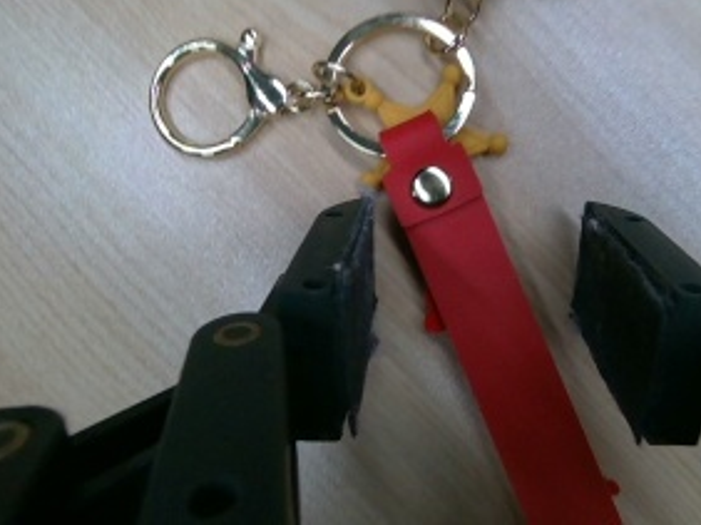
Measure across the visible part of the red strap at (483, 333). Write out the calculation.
Real size ≈ 1.4 cm
Endpoints: (455, 346), (530, 313)
Size in the image = √((530 − 455)² + (346 − 313)²) = 82 px
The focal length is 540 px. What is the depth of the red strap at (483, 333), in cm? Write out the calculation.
Distance from the camera = focal length × real size / size in the image = 540 × 1.4 / 82 = 9.2 cm
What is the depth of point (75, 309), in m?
0.11
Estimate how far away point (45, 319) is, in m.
0.11
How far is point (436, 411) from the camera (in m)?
0.11
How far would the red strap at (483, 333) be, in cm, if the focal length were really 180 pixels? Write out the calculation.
Distance from the camera = focal length × real size / size in the image = 180 × 1.4 / 82 = 3.1 cm
